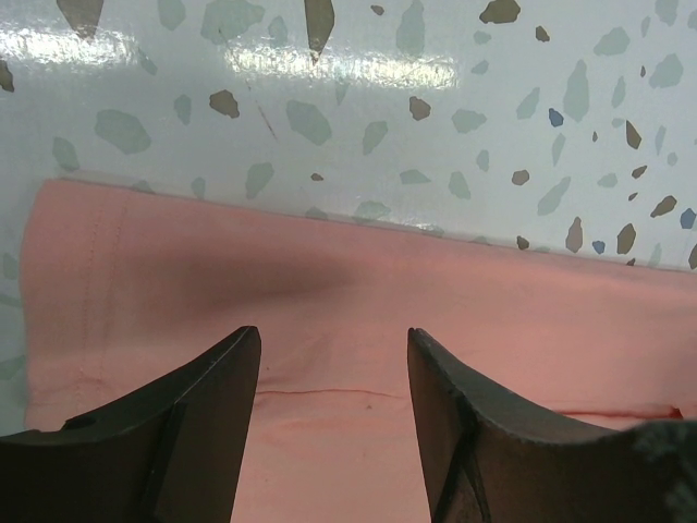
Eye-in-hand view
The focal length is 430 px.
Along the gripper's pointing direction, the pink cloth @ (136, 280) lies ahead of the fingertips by 2.4 cm.
